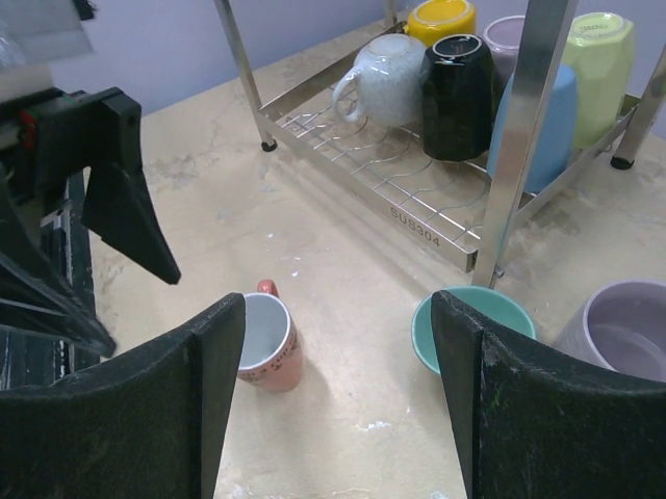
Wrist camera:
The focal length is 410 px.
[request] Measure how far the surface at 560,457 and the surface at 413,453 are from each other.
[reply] Approx. 0.300 meters.
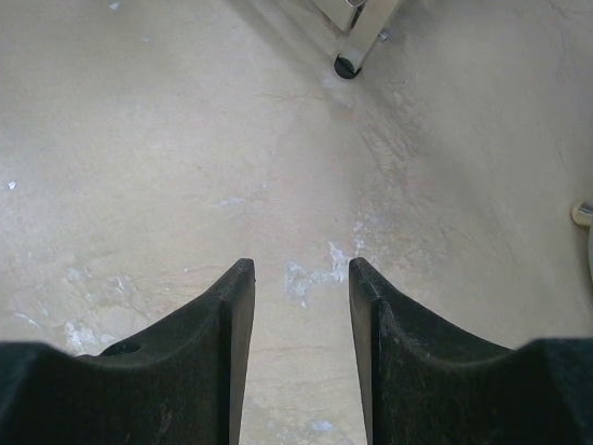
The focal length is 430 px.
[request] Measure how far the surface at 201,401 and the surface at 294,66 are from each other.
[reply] Approx. 0.331 meters.
